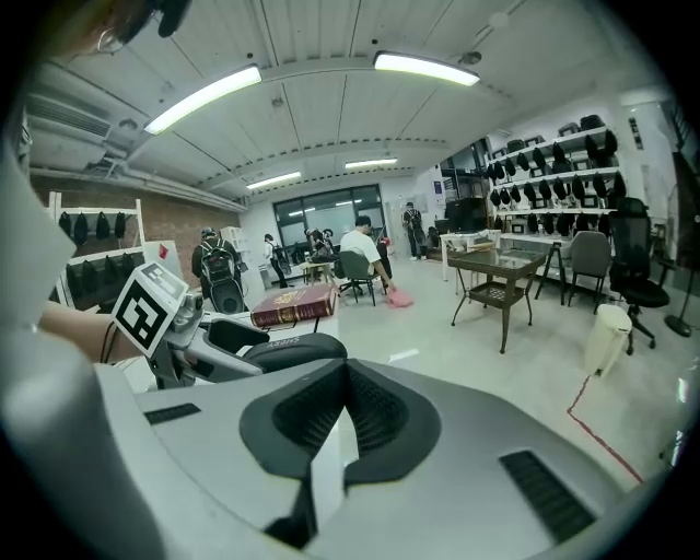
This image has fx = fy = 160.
Weighing pixel <339, 181> against the case at pixel <280, 348> for camera distance, the nearer is the case at pixel <280, 348>.
Looking through the camera, pixel <447, 142> is about 2.95 m away.
Taking pixel <403, 293> as the reference, pixel <247, 186> is farther away by 0.60 m.
The camera sees pixel <304, 139> at a depth of 2.43 m.
Of pixel <438, 321> and pixel <201, 337>, the more remote from the camera is pixel <438, 321>.
In the real scene, pixel <403, 293> and the case at pixel <280, 348> are separated by 2.37 m, point to point.
